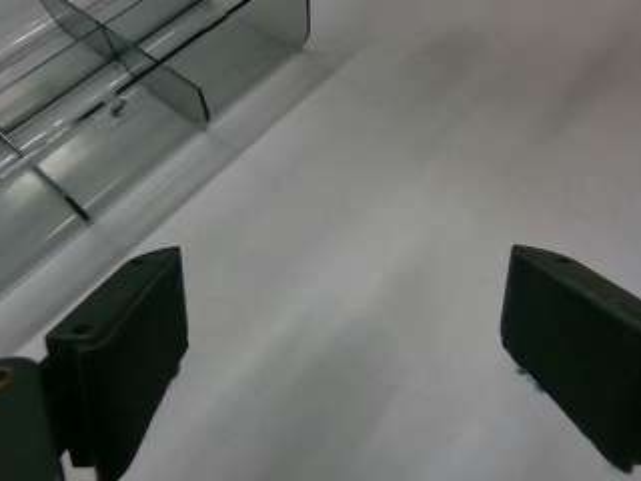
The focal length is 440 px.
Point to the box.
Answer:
[37, 151]

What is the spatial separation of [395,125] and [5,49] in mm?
190

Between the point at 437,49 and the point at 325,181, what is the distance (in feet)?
0.30

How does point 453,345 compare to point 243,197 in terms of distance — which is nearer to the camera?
point 453,345

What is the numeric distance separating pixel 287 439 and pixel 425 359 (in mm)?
48

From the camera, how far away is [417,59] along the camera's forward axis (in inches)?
7.85

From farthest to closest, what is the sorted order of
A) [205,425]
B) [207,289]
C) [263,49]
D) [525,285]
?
[263,49]
[207,289]
[205,425]
[525,285]

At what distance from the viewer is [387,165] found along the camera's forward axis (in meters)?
0.17

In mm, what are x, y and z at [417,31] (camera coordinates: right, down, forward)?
(46, -100, 209)

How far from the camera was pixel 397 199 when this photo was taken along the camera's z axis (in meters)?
0.16

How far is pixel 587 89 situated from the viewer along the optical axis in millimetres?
189

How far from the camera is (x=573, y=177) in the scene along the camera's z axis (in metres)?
0.17

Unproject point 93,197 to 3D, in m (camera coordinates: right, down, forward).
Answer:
(-0.088, -0.017, 0.166)

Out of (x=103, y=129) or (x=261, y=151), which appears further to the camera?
(x=261, y=151)

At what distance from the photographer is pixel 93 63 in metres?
0.19

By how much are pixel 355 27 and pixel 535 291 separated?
6.76 inches

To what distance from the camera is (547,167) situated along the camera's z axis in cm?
17.0

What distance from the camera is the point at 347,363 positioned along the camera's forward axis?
5.33 inches
